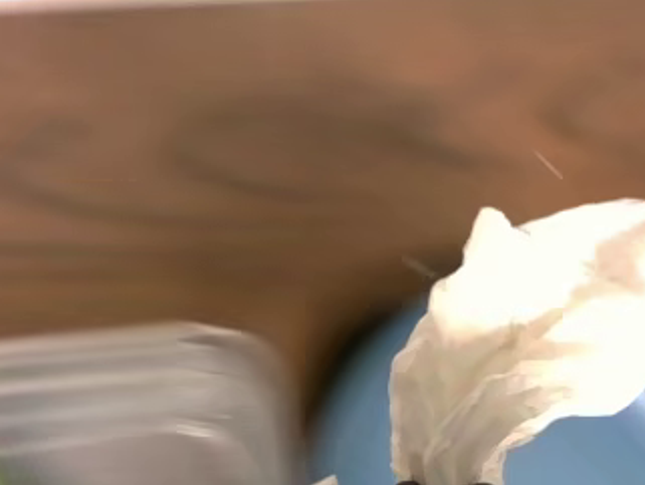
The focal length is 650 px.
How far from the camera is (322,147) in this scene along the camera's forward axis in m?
0.349

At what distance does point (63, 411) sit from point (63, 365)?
0.066 feet

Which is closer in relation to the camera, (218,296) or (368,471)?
(368,471)

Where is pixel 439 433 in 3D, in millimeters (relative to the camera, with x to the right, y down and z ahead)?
(17, 28, 95)

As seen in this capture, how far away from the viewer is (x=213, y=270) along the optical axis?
0.319 meters

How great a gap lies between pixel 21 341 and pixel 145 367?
54 mm

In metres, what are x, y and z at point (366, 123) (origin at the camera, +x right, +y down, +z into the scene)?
(0.025, -0.063, 0.356)

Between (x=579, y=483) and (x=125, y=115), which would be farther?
(x=125, y=115)

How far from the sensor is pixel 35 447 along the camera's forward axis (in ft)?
0.918

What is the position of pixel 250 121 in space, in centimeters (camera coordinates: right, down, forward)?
(-3.5, -6.2, 35.6)

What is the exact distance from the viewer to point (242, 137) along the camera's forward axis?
351 millimetres

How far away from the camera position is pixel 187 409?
28.7 cm

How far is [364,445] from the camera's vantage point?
0.252 m

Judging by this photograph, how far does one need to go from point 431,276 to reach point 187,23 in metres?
0.196

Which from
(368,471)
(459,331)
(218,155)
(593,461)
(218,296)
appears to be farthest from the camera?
(218,155)

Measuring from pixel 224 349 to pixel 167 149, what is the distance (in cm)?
10.9

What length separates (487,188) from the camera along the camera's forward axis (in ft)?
1.116

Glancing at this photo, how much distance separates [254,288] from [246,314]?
13 mm

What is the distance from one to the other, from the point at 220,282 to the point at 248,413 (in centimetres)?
6.4

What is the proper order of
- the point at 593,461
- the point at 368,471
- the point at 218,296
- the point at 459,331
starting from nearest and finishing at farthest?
1. the point at 459,331
2. the point at 368,471
3. the point at 593,461
4. the point at 218,296

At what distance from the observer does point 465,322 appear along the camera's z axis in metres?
0.099

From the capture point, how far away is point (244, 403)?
0.946 feet

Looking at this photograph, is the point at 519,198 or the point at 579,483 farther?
the point at 519,198
